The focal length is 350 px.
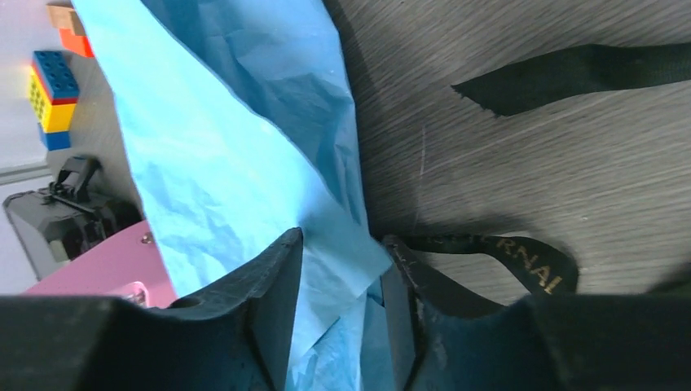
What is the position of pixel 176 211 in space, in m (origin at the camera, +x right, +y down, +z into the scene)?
(-0.092, 0.008, 0.189)

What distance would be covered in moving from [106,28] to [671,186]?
0.266 meters

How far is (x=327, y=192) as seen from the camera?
5.71 inches

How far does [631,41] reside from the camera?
0.130m

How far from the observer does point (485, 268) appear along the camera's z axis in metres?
0.194

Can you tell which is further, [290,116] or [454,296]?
[290,116]

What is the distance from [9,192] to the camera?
2.575 feet

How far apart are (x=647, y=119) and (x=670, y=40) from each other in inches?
1.08

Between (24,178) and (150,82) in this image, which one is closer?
(150,82)

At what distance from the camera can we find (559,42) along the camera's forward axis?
0.143 meters

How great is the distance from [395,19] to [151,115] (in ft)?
0.447

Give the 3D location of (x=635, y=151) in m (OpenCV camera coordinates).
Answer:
(0.115, -0.018, 0.139)

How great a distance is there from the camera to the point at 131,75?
18.0 cm

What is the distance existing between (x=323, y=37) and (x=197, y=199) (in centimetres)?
10.6

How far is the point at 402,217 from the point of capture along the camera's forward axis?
21.9 cm

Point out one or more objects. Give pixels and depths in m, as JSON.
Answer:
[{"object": "wrap", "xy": [229, 147], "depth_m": 0.166}]

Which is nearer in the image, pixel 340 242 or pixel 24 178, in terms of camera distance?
pixel 340 242

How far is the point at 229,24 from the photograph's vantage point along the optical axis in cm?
17.9
